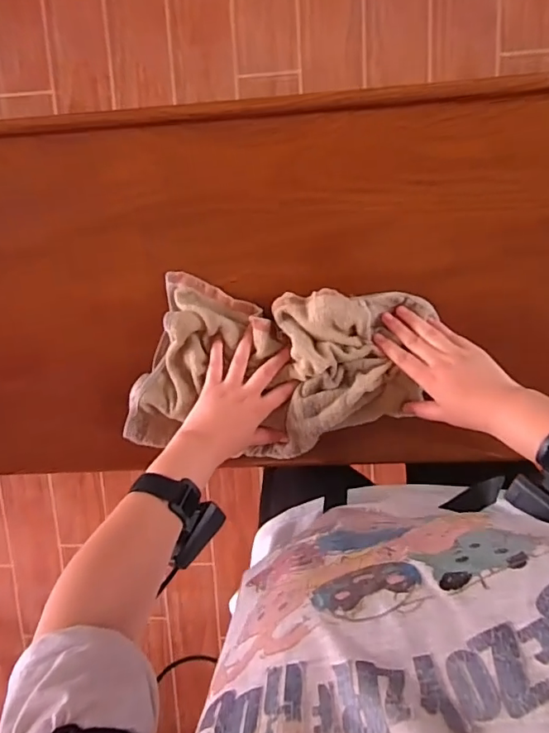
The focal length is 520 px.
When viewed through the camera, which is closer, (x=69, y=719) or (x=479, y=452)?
(x=69, y=719)

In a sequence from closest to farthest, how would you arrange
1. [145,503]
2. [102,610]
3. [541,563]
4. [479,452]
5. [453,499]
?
[541,563] → [102,610] → [145,503] → [453,499] → [479,452]

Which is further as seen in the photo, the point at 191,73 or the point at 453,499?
the point at 191,73

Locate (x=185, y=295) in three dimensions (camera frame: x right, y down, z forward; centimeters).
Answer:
(-9.9, -7.8, 57.3)

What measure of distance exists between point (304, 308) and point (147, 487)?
240mm

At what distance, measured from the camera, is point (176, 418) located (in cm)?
58.0

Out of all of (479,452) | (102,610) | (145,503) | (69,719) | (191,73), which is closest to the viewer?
(69,719)

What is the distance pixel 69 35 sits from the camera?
1.204 metres

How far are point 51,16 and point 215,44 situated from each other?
0.387m

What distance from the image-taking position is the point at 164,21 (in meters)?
1.184

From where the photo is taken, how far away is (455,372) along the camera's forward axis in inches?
20.15

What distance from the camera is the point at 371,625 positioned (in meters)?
0.250

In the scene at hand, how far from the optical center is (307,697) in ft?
0.755

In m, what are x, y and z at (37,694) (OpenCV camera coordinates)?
(-0.142, 0.196, 0.310)

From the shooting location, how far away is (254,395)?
565 mm

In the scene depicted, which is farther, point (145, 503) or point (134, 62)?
point (134, 62)

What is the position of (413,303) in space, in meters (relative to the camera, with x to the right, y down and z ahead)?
(0.150, -0.068, 0.556)

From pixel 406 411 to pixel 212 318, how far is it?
0.778ft

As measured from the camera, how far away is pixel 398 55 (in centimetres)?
117.4

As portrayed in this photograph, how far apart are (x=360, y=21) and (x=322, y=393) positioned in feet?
3.352

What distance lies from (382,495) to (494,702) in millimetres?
362

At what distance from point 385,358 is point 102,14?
1.148 metres

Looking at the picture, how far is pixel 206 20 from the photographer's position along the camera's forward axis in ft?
3.870
